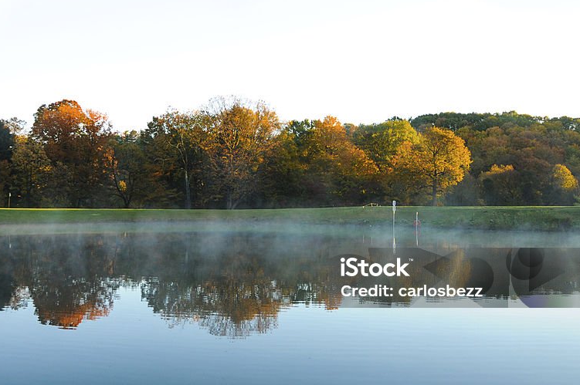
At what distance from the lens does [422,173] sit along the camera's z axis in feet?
213

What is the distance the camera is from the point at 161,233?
40.9m

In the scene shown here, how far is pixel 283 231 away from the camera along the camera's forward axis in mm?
44371

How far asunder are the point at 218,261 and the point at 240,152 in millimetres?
46648

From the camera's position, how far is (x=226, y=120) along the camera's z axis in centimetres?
6964

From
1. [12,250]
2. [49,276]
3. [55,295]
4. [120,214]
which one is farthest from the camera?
[120,214]

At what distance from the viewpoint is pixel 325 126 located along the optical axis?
2966 inches

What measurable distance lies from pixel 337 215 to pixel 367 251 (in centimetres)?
2258

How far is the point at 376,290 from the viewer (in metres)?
15.6

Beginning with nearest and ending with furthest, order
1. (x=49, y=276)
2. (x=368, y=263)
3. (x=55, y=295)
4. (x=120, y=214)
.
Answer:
1. (x=55, y=295)
2. (x=49, y=276)
3. (x=368, y=263)
4. (x=120, y=214)

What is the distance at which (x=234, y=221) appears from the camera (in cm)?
5084

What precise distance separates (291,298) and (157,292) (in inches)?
129

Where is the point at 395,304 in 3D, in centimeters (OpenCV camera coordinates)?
(213, 228, 1349)

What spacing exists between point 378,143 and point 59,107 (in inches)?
1433

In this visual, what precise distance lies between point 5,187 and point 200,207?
21544 mm

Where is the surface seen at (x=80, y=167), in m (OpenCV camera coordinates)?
(-22.69, -2.76, 69.97)

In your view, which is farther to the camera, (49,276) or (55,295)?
(49,276)

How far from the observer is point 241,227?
4769cm

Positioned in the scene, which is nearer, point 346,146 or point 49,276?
point 49,276

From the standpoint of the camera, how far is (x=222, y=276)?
17.8 metres

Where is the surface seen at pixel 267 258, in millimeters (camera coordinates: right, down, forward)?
(-811, 2363, 23609)

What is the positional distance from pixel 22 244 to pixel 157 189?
139 feet

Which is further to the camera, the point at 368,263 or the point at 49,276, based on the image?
the point at 368,263
